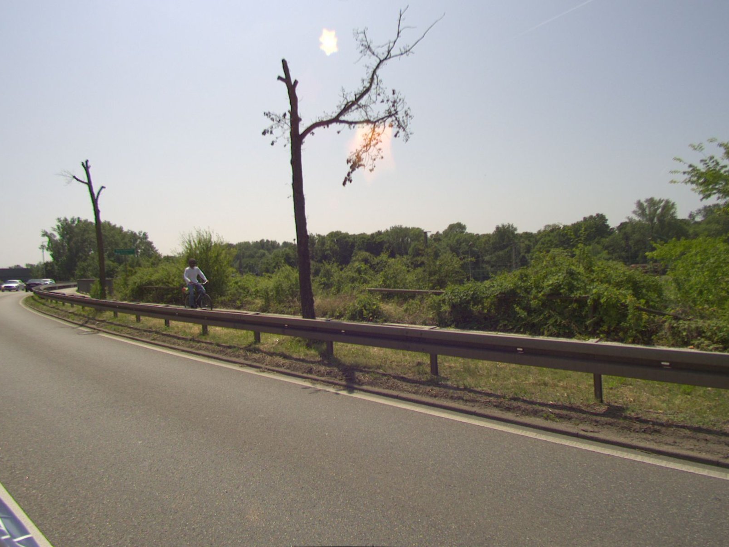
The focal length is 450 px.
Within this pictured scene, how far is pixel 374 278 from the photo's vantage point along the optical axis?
13983mm

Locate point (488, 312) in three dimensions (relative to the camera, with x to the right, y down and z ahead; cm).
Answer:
(267, 81, 999)

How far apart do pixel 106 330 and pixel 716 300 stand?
46.1ft

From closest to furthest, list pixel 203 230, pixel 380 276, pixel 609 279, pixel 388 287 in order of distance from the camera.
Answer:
pixel 609 279, pixel 388 287, pixel 380 276, pixel 203 230

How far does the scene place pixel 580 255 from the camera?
10348 millimetres

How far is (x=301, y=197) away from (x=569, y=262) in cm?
581

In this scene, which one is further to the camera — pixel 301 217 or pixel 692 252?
pixel 692 252

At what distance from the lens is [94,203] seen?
1616 centimetres

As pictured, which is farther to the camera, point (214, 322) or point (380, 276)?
point (380, 276)

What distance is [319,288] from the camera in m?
14.1

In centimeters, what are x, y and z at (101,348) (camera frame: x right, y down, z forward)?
(-571, 159, 964)

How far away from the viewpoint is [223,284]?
17.5m

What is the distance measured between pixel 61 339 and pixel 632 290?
1305 cm

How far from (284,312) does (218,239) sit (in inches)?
221

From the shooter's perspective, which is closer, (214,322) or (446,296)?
(214,322)

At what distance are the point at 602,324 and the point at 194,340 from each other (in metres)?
8.05

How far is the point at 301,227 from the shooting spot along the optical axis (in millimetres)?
8350

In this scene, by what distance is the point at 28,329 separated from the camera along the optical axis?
1353cm

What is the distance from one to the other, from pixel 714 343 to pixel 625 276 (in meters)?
1.87

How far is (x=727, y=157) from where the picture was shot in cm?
852

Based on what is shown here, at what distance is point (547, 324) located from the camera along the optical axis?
28.9 feet

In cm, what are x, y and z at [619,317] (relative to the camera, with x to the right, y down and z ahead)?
(446, 74, 818)

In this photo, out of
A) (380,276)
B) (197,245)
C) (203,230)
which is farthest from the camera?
(197,245)
